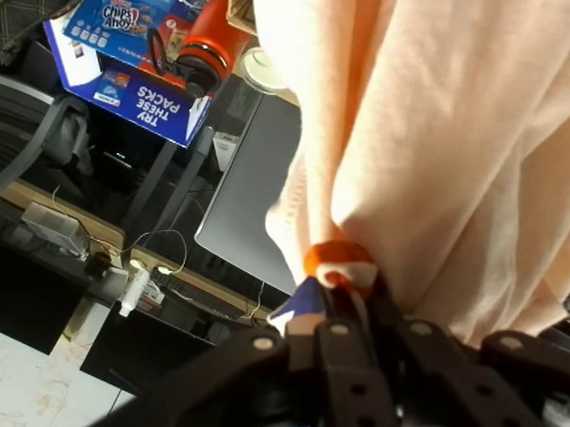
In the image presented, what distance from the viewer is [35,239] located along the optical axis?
2.567 m

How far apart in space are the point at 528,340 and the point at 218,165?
293.3 centimetres

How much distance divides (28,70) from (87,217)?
871 mm

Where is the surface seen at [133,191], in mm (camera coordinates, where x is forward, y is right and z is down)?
(2592, -734, -108)

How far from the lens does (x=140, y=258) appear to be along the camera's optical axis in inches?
92.83

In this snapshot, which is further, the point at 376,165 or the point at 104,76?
the point at 104,76

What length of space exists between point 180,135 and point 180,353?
189.8 cm

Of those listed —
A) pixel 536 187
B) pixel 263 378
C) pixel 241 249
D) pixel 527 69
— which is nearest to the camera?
pixel 263 378

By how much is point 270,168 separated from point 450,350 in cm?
99.5

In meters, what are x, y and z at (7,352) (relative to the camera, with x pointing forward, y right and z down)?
(2.551, -1.350, 0.677)

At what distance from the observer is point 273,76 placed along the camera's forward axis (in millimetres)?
865

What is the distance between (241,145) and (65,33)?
41.2 centimetres

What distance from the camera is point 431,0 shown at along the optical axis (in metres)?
0.166

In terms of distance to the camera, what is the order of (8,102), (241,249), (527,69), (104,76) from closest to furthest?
(527,69) < (104,76) < (241,249) < (8,102)

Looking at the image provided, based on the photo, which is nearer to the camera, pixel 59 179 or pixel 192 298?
pixel 59 179

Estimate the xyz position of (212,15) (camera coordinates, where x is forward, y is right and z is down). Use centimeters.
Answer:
(75.0, -10.1, -27.1)

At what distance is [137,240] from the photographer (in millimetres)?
2393

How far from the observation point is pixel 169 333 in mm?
2649

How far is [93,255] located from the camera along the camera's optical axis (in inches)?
102.16

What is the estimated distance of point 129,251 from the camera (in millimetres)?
2388

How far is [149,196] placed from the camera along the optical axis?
2.718m

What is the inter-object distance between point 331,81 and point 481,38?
0.149ft

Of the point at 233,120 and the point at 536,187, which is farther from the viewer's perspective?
the point at 233,120
